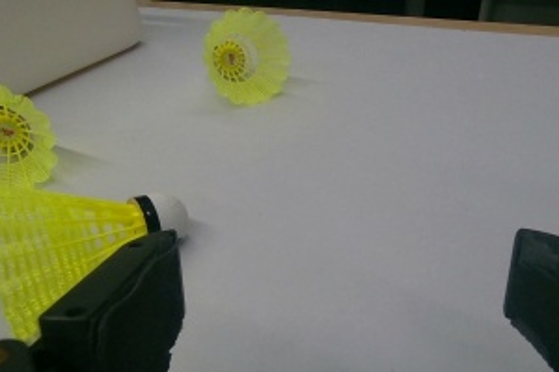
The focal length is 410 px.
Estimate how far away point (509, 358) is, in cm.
14.1
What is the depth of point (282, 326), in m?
0.156
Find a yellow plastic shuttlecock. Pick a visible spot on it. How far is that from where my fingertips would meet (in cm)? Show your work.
Where the fingertips would meet: at (340, 246), depth: about 11.2 cm
Yellow plastic shuttlecock: at (246, 51), depth: about 29.7 cm
Ahead = object depth - fingertip depth = 29.7 - 11.2 = 18.5 cm
Right of the fingertips: about -5.4 cm
Down from the fingertips: about -13.3 cm
Total distance = sqrt(ahead^2 + right^2 + down^2) = sqrt(18.5^2 + (-5.4)^2 + (-13.3)^2) = 23.4 cm
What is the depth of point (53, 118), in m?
0.311
